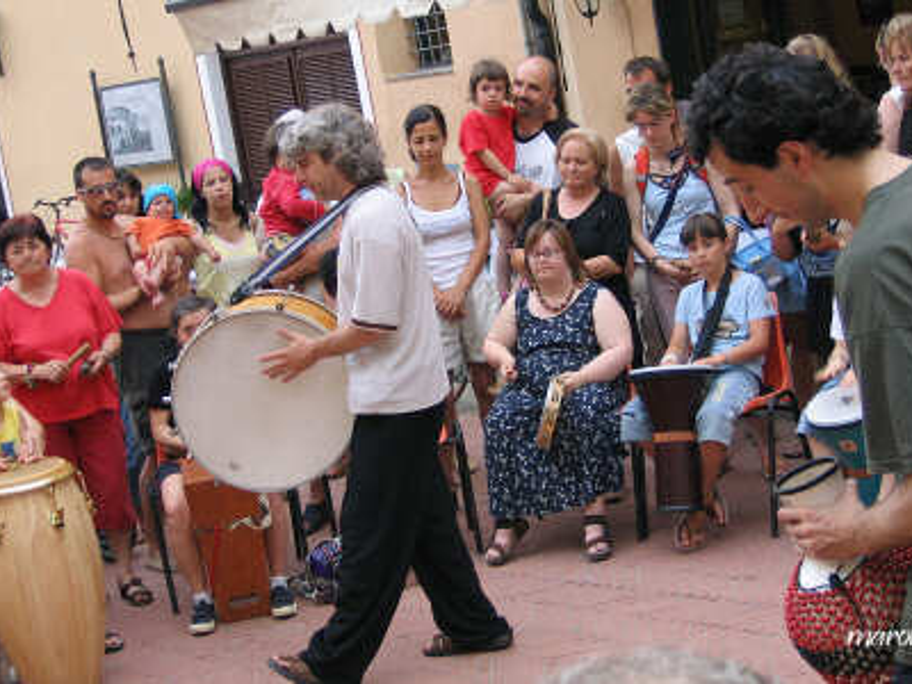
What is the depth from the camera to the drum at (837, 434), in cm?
299.0
